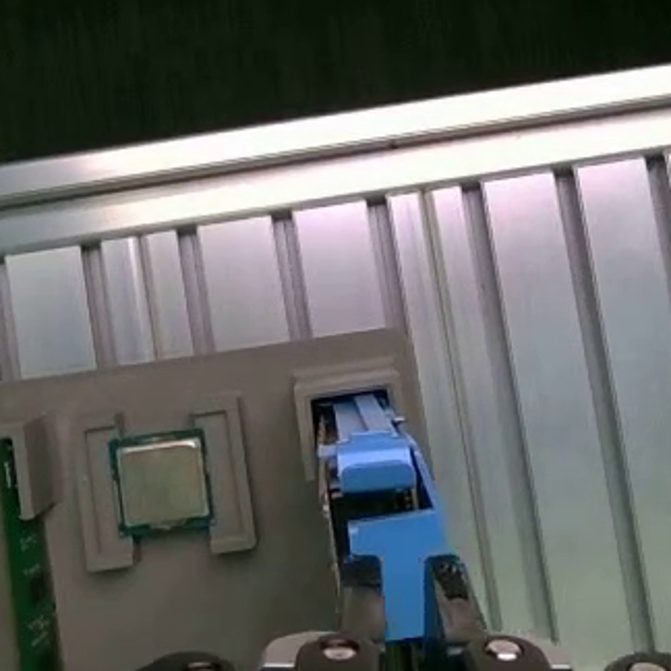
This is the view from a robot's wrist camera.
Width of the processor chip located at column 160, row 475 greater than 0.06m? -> no
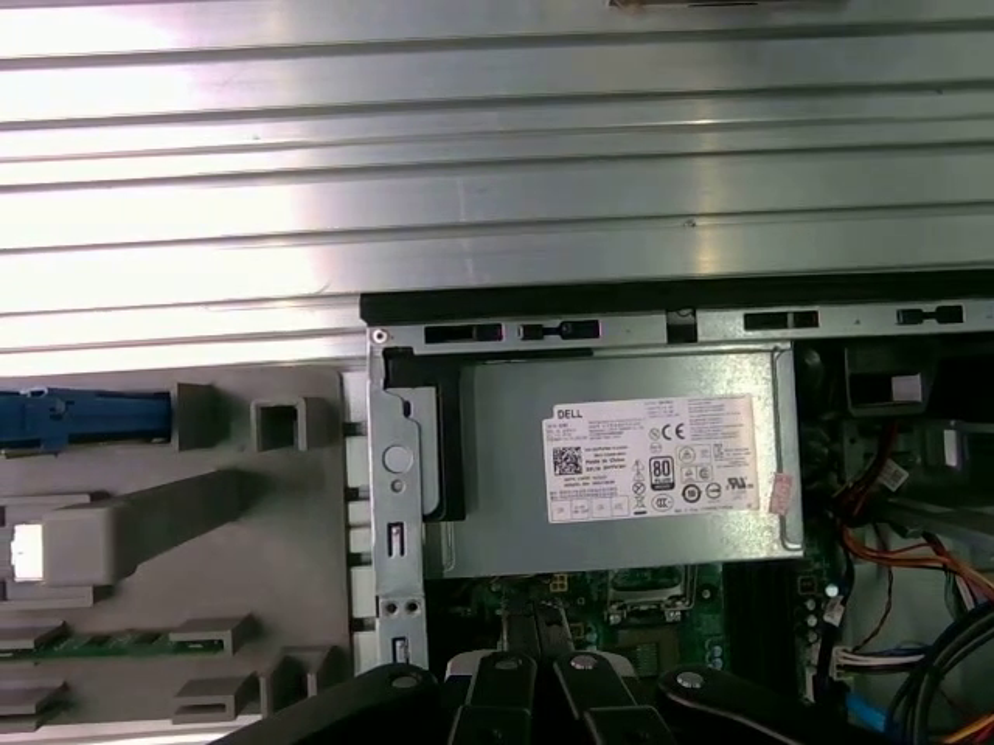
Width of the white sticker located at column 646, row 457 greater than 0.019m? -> yes
